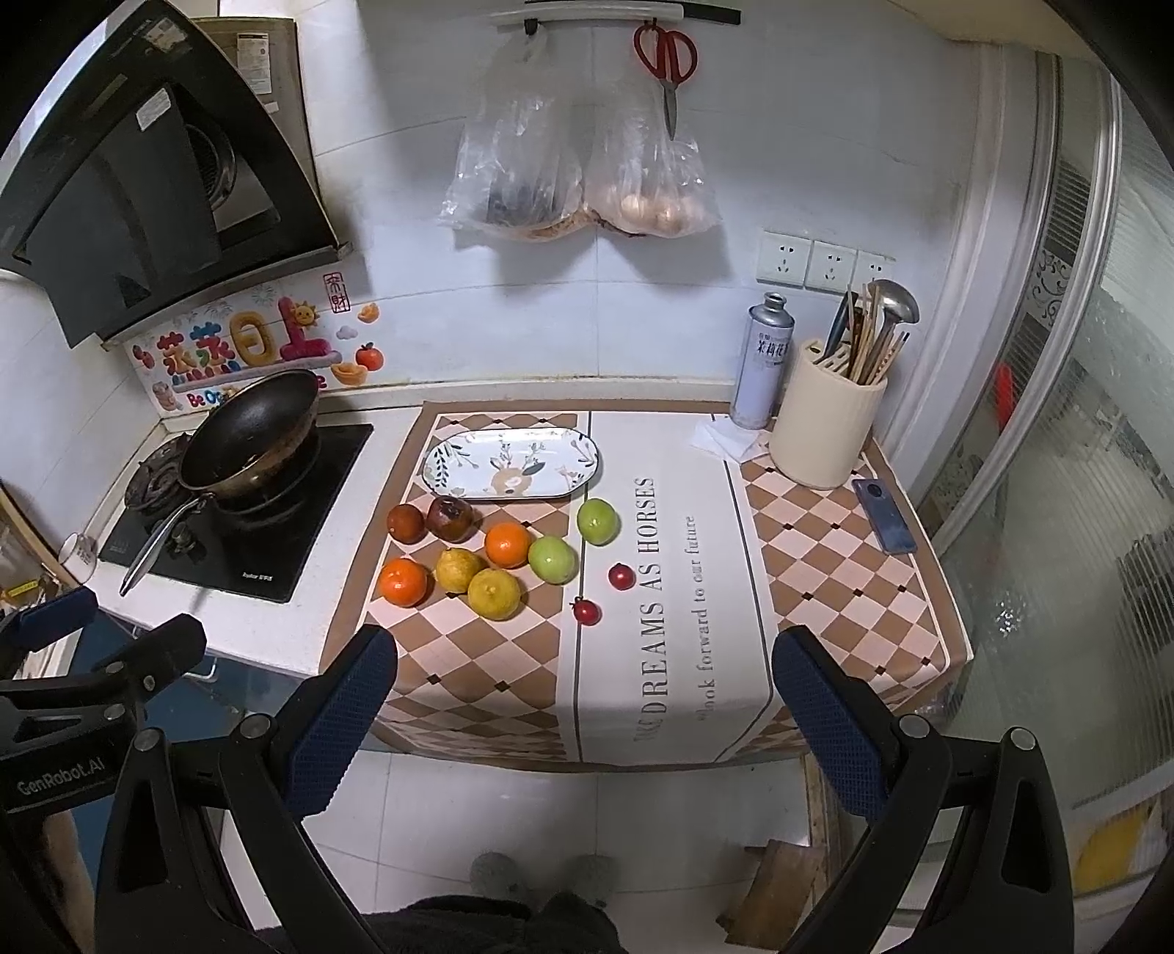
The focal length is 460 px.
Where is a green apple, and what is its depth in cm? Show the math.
Location: (552, 558)
Edge pixels: (534, 542), (571, 578)
Apparent span = √((571 - 534)² + (578 - 542)²) = 52 px
Real span ≈ 6.5 cm
Depth = focal length × real span / apparent span = 460 × 6.5 / 52 = 57.5 cm
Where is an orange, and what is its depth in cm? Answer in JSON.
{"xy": [401, 584], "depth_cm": 52.9}
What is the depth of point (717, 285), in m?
0.672
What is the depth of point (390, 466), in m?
0.737
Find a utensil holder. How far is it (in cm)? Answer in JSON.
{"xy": [825, 419], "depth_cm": 58.9}
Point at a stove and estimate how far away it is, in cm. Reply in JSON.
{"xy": [250, 544], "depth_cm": 61.5}
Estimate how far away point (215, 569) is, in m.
0.580
